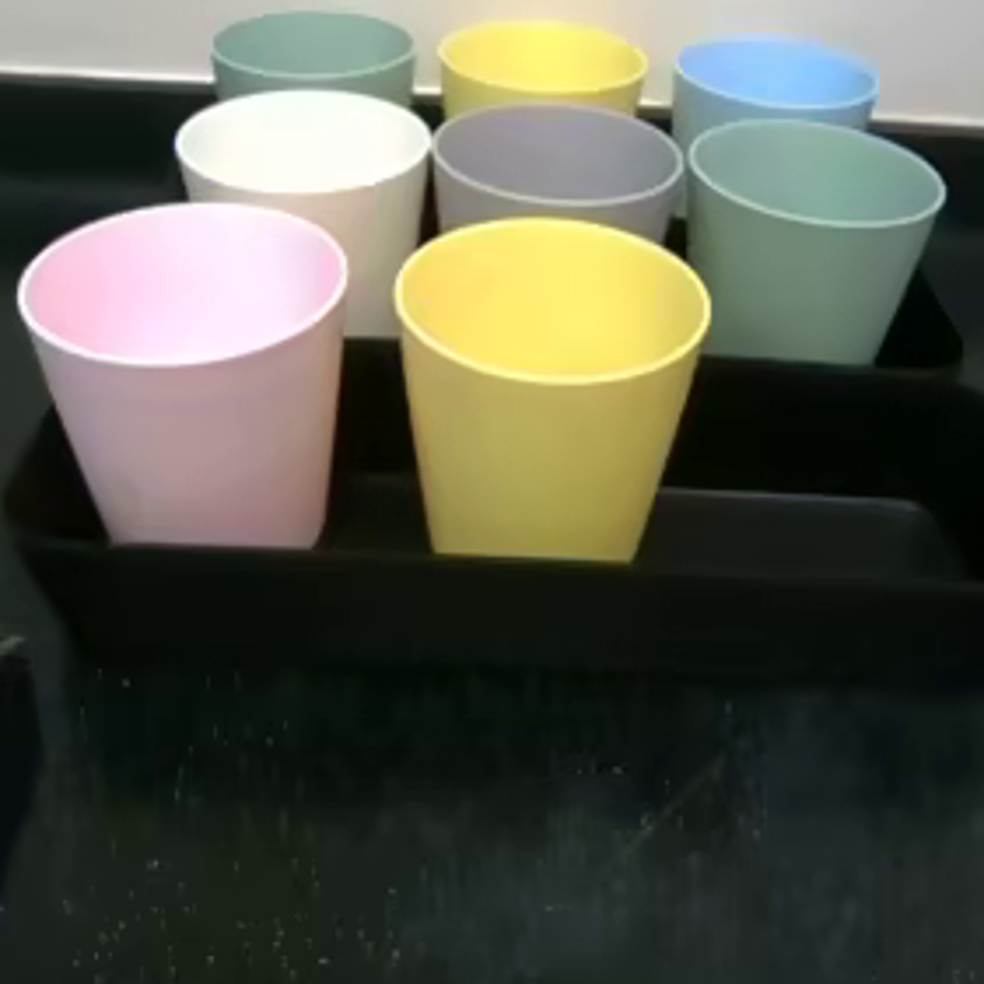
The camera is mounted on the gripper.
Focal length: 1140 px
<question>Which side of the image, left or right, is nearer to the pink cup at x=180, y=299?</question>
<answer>Left</answer>
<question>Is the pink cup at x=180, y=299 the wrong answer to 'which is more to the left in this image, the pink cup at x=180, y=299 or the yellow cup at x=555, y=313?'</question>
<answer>No</answer>
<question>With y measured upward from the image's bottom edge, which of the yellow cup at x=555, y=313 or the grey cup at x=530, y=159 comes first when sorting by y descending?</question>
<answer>The grey cup</answer>
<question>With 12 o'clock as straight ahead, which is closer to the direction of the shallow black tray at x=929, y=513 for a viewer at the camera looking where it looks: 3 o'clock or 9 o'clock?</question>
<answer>3 o'clock</answer>
